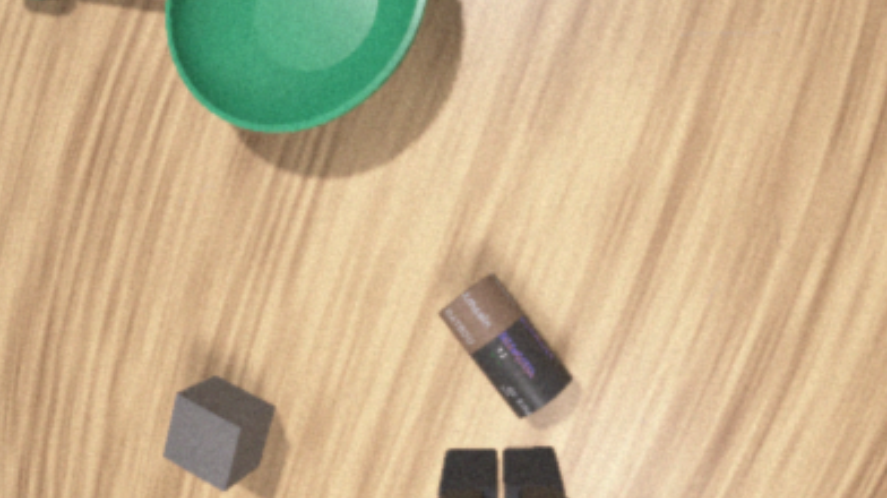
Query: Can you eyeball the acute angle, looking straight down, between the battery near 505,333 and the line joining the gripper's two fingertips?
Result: 54°
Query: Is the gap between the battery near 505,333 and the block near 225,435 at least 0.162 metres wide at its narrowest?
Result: No
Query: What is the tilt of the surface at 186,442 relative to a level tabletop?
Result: 0°
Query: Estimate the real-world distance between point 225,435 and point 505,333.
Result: 0.121 metres
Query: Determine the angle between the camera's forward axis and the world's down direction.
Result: 13°
